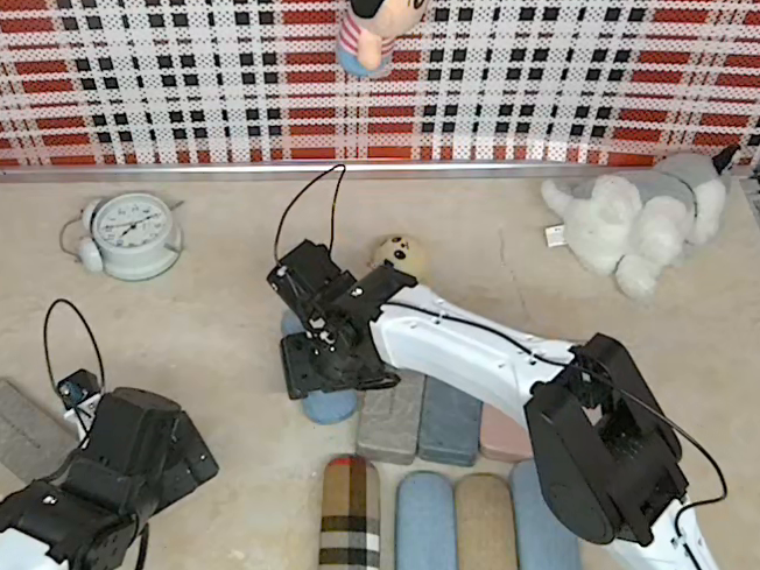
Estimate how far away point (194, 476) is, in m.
0.78
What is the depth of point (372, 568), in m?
0.84
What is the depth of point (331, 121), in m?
1.25
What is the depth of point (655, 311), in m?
1.08
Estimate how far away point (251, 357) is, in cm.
105.2
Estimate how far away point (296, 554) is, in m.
0.89
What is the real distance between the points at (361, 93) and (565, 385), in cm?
68.3
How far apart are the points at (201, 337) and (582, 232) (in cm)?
49.8
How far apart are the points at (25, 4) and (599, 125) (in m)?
0.80
